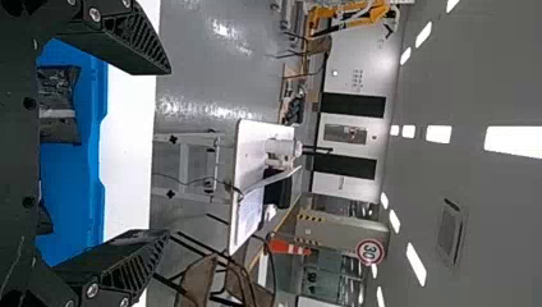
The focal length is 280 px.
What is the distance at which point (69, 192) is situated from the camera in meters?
0.33

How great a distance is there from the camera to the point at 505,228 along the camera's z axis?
100.91 inches

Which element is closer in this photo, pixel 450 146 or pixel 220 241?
pixel 220 241

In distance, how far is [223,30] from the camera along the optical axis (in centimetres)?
249.3

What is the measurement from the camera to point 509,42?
9.739 feet

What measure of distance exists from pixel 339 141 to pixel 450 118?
4.09 m

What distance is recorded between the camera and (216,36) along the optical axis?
240.7cm

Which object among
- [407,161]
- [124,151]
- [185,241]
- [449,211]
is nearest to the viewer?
[124,151]

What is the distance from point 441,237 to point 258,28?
12.520 ft

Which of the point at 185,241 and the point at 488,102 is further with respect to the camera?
the point at 488,102

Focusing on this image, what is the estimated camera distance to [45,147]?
328 mm

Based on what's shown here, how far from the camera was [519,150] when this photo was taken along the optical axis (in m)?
2.53

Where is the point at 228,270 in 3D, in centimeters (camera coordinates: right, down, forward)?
(-31.0, 84.7, 197.0)

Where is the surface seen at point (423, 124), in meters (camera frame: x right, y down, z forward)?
(3.084, -0.556, 5.584)

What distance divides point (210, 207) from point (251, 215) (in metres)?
1.26

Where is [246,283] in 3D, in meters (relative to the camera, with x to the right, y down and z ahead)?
(-0.178, 0.915, 1.920)

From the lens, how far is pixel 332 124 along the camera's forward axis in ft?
27.18

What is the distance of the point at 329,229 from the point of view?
7418 mm

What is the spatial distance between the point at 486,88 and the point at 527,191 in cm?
150.4

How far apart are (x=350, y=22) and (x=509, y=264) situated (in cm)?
434.5

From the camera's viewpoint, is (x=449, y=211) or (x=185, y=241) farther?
(x=449, y=211)

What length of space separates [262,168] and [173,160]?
2.482ft

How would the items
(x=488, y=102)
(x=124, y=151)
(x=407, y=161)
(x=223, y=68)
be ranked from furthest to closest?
1. (x=407, y=161)
2. (x=488, y=102)
3. (x=223, y=68)
4. (x=124, y=151)
